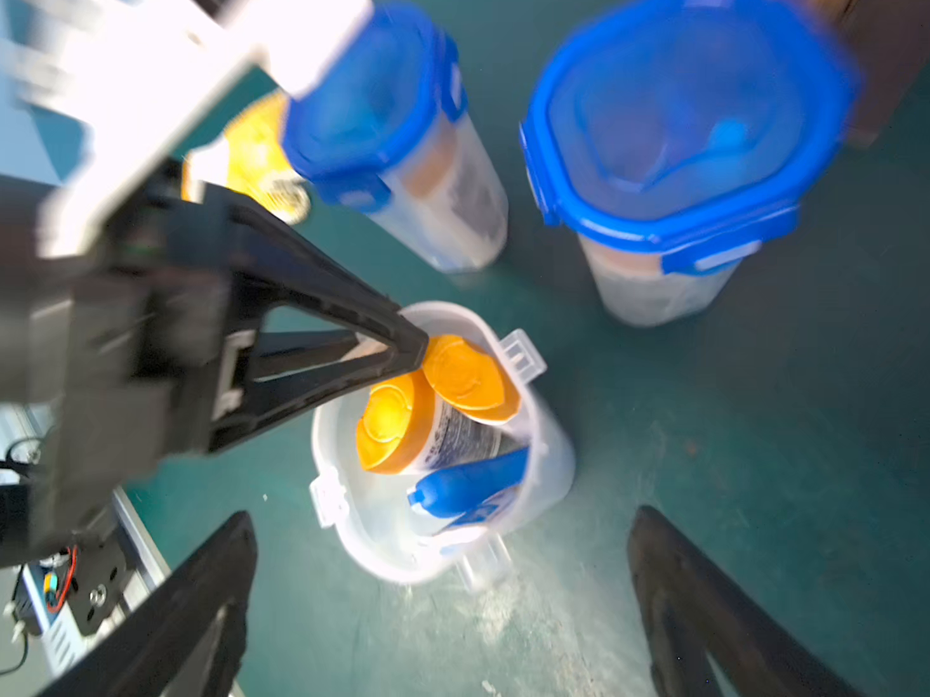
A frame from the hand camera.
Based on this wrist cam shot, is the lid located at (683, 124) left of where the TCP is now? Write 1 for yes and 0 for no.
0
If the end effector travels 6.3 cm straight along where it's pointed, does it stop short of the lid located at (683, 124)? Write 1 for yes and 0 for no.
1
